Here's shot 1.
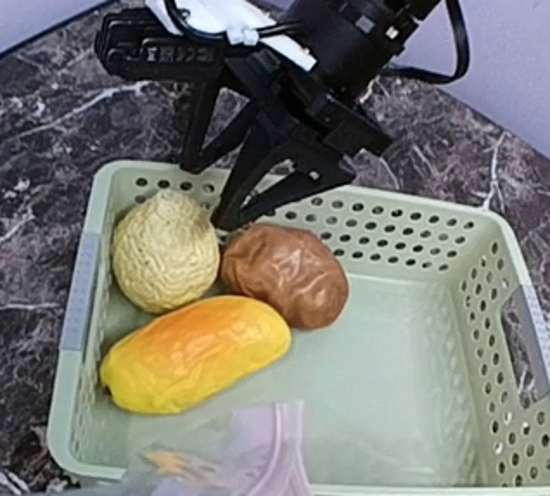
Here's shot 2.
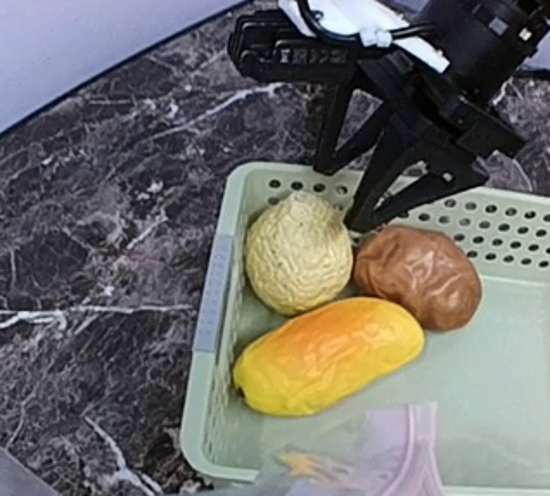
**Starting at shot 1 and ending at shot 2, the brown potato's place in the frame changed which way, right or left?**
right

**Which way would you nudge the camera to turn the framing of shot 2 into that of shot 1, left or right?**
right

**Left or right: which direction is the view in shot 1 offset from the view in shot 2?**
right

